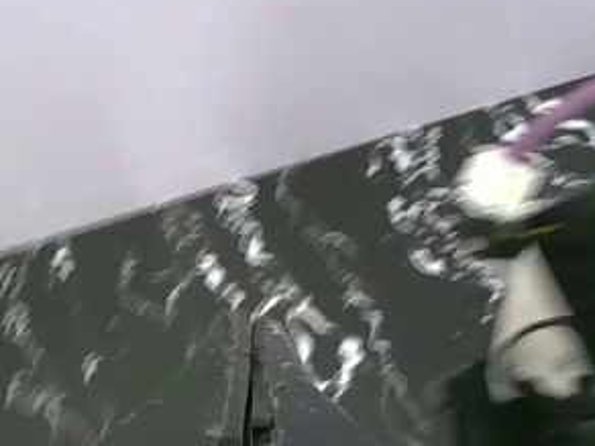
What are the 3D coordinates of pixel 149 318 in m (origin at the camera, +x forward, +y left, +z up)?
(0.509, 0.096, -0.062)

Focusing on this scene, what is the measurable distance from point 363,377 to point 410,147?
0.217m

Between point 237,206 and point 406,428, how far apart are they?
0.721 ft

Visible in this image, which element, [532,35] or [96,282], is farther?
[532,35]

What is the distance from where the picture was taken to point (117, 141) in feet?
1.790

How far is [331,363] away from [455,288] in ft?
0.317

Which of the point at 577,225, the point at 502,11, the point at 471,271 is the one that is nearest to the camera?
the point at 577,225

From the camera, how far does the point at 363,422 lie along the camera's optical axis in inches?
3.67

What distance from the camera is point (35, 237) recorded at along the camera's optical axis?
1.885 ft

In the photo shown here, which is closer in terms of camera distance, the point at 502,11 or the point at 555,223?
the point at 555,223

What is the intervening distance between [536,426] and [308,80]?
0.366 m

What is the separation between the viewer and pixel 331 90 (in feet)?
1.908

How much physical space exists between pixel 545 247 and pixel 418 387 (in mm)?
285

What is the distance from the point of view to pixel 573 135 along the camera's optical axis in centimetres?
60.7

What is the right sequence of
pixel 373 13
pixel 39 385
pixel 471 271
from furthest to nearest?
pixel 373 13 > pixel 471 271 > pixel 39 385

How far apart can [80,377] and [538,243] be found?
36.1 cm

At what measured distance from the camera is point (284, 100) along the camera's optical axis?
572 mm

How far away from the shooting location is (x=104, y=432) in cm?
8.8

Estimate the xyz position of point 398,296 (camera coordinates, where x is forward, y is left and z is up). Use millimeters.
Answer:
(503, -63, -46)

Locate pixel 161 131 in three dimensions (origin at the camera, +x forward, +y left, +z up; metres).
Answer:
(0.553, 0.095, 0.064)

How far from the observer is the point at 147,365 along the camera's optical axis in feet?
1.577

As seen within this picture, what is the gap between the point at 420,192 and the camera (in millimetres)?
574

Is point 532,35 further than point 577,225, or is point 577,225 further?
point 532,35
